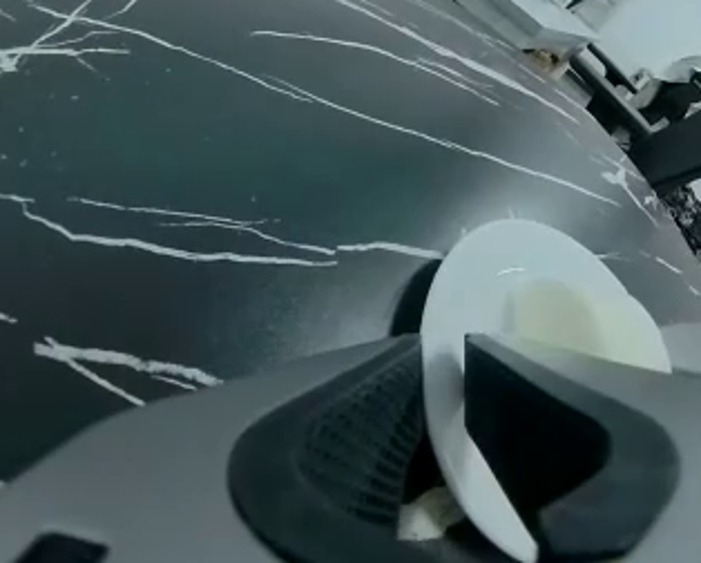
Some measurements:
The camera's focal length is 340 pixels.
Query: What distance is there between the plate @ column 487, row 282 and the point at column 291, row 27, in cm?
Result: 20.1 cm.
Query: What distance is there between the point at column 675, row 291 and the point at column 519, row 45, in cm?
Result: 48.4 cm.
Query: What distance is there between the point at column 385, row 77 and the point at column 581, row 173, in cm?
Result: 19.6 cm.
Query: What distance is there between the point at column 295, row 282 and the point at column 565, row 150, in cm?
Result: 27.4 cm.
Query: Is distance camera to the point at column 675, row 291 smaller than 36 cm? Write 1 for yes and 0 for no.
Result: 1
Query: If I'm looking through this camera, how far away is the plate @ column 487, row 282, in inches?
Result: 5.3 in.
